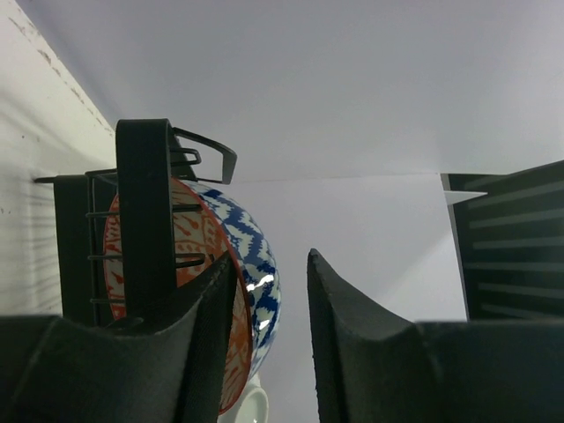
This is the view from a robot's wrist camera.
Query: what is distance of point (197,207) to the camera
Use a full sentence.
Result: Point (197,207) has a depth from the camera of 136 mm.
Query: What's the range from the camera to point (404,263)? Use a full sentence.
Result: The z-distance from the camera to point (404,263) is 1135 mm.
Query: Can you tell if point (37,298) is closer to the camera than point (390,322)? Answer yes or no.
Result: No
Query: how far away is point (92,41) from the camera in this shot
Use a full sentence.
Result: The z-distance from the camera to point (92,41) is 344 mm.
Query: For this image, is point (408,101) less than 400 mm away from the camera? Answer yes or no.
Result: No
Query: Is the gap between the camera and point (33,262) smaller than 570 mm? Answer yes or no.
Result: Yes
